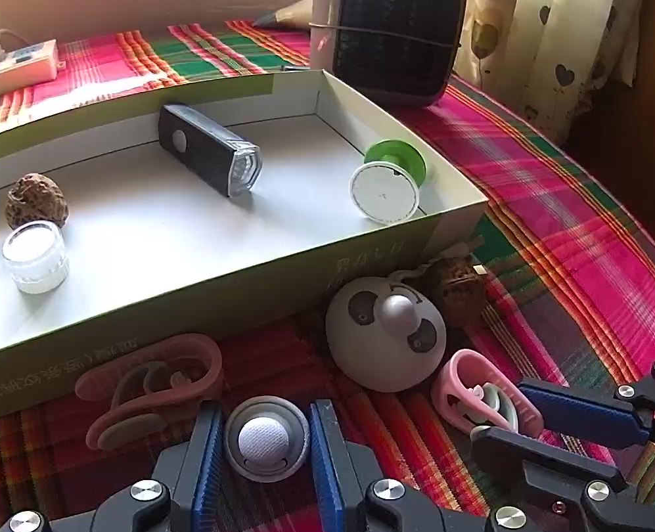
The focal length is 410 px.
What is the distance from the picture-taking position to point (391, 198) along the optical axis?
0.624 ft

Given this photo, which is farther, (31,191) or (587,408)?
(31,191)

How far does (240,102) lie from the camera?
233 millimetres

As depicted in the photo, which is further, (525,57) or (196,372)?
(525,57)

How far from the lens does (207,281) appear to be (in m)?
0.113

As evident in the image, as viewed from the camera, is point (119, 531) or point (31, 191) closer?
point (119, 531)

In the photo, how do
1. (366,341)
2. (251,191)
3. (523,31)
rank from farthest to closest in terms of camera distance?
(523,31) > (251,191) > (366,341)

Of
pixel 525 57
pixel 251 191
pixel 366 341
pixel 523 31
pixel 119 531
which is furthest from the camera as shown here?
pixel 525 57

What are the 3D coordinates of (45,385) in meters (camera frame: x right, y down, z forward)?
(-0.089, 0.037, 0.102)

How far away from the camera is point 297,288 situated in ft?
0.463

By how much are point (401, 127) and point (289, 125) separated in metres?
0.080

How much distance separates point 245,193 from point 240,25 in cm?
38.0

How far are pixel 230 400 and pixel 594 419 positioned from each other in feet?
0.426

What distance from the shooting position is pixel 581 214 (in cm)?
27.7

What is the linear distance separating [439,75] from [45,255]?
298 mm

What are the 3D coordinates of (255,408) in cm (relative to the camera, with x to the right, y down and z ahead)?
(-2.0, 4.0, 10.8)

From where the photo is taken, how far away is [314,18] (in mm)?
263

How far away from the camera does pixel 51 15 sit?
0.368 meters

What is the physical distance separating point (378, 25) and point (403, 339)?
236 mm

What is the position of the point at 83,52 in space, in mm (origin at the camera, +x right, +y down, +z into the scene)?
(-253, -246, 342)

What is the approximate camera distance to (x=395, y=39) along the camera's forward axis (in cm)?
26.7

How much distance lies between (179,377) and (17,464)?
66 mm

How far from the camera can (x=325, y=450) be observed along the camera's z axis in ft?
0.298
